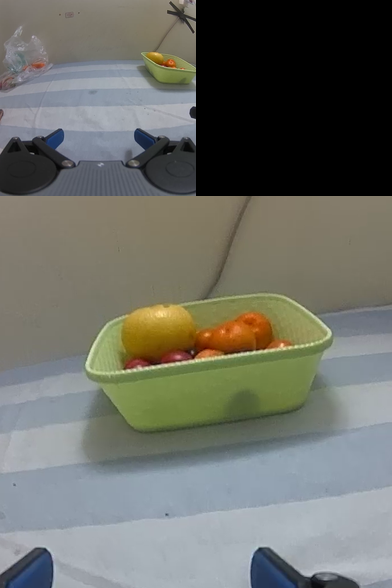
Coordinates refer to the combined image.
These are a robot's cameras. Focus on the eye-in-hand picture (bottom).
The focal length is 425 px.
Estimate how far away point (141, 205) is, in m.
0.412
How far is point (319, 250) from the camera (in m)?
0.436
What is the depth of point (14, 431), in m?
0.351
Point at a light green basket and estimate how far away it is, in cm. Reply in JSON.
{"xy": [216, 397], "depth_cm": 27.6}
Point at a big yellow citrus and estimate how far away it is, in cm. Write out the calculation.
Pixel: (158, 329)
Opposite edges: (121, 340), (194, 322)
Span in pixels = √((194 − 121)² + (340 − 322)²) = 75 px
True span ≈ 6.6 cm
Distance = focal length × true span ÷ span in pixels = 425 × 6.6 ÷ 75 = 37.4 cm
